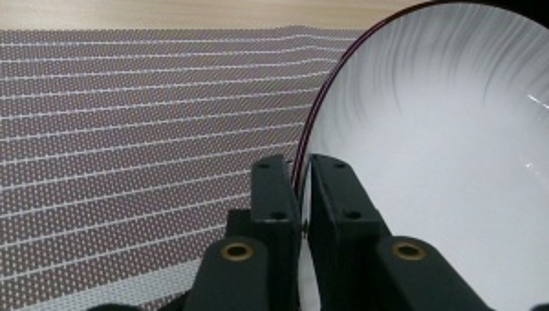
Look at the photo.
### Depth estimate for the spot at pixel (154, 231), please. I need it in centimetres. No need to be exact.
About 17 centimetres.

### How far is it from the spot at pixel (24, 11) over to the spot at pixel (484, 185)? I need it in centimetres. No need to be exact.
About 26 centimetres apart.

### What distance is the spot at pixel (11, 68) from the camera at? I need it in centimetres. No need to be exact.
20 centimetres, roughly.

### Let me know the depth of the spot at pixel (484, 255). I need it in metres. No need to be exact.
0.17 metres, roughly.

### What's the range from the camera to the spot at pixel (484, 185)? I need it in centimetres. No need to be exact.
The depth is 18 centimetres.

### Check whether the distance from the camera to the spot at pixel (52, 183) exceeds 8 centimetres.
yes

